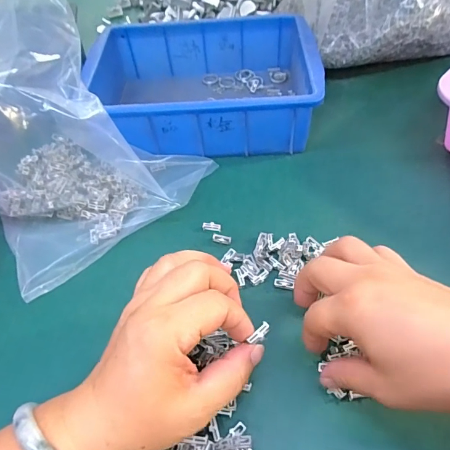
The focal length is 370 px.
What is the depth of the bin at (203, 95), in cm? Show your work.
Edge pixels: (85, 85), (325, 75)
Actual size ≈ 27.3 cm
Size in the image = sqrt((325 - 85)^2 + (85 - 75)^2) = 240 px
Distance from the camera = focal length * actual size / size in the image = 370 * 27.3 / 240 = 42.1 cm
